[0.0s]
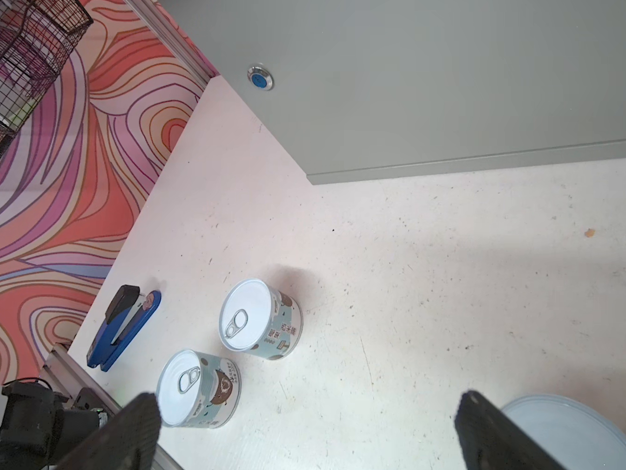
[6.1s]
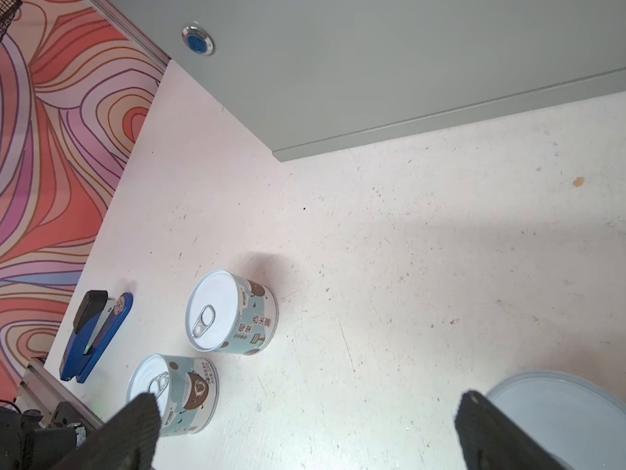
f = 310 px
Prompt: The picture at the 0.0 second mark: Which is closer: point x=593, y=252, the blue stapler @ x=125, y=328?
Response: Point x=593, y=252

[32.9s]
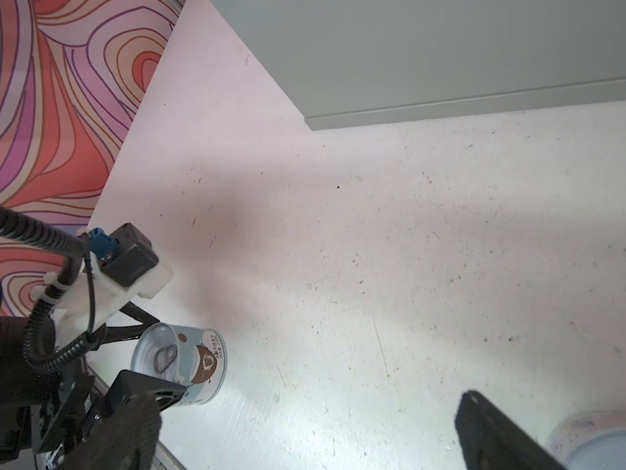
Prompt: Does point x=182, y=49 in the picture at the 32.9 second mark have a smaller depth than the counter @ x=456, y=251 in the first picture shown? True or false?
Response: False

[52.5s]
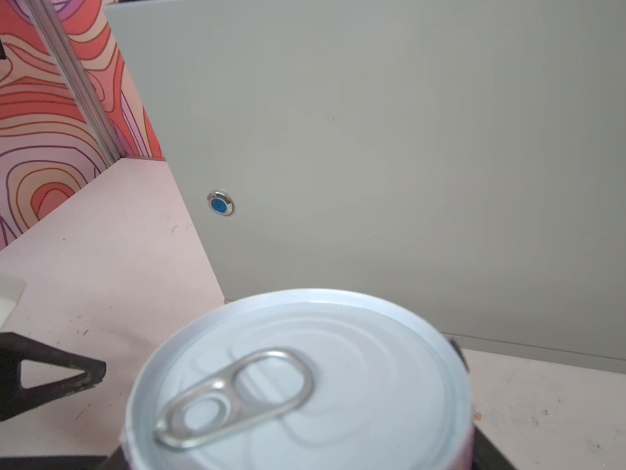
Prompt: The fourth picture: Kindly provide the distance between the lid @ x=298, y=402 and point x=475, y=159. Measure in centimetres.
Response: Approximately 20.8 cm

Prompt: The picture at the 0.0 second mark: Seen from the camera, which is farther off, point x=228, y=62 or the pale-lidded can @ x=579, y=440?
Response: Point x=228, y=62

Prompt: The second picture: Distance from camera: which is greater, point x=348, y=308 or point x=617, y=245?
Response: Point x=348, y=308

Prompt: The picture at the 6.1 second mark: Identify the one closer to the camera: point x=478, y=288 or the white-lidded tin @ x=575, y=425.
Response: The white-lidded tin @ x=575, y=425

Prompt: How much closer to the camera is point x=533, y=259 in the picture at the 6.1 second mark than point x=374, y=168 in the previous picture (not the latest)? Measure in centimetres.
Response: 8.4 cm

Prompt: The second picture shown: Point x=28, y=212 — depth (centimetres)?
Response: Approximately 62.3 cm

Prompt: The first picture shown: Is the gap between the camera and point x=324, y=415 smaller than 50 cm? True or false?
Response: True

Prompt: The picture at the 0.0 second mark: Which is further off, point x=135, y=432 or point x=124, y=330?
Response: Point x=124, y=330

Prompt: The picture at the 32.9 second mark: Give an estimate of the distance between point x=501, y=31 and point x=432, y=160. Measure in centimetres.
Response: Approximately 10.3 cm

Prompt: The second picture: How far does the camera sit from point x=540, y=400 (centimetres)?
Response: Approximately 16.0 cm

